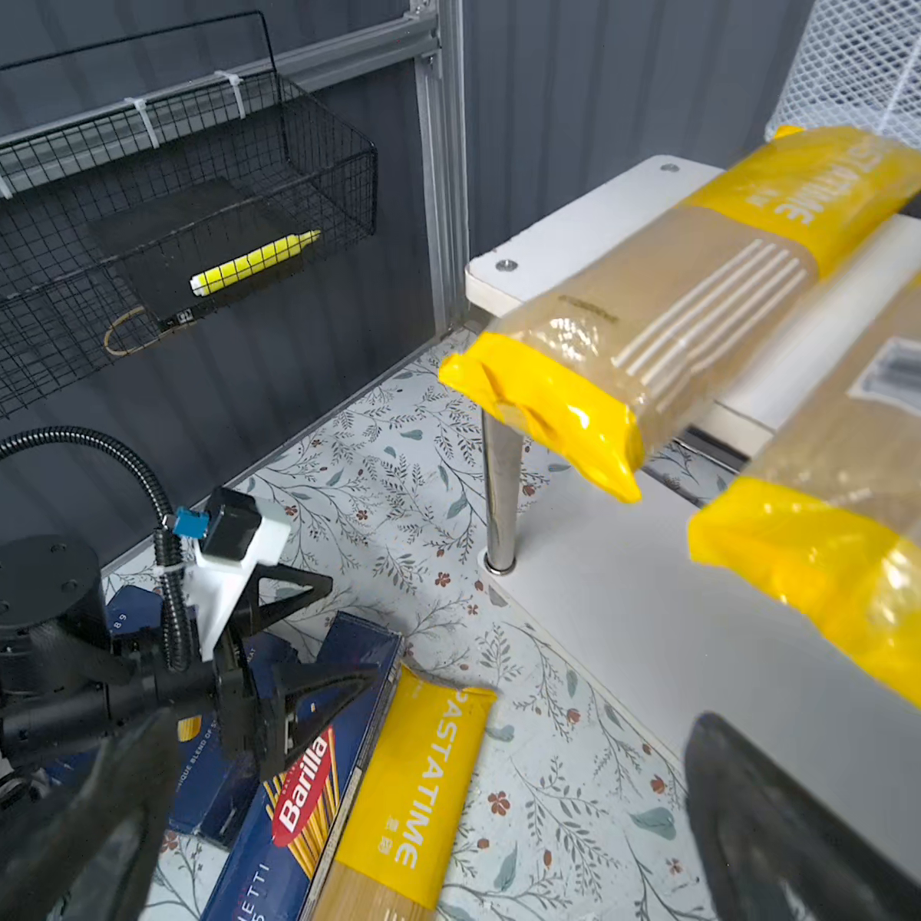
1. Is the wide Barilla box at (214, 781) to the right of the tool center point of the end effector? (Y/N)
N
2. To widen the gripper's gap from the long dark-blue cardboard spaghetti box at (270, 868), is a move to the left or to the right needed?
right
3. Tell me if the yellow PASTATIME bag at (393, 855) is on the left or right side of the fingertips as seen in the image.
left
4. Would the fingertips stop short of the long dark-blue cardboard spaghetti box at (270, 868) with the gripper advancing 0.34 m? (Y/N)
N
